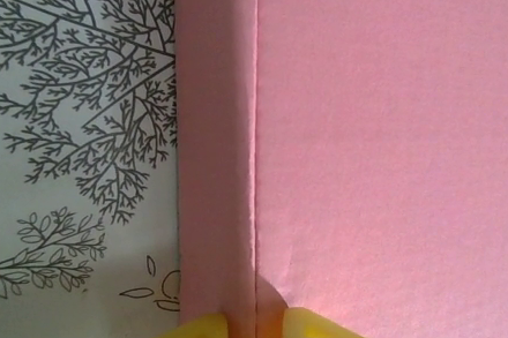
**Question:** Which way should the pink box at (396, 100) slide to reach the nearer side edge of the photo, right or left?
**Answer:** right

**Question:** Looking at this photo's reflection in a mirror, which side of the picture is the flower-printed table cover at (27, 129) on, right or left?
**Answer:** right

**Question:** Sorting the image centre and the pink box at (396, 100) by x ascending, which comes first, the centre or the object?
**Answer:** the centre

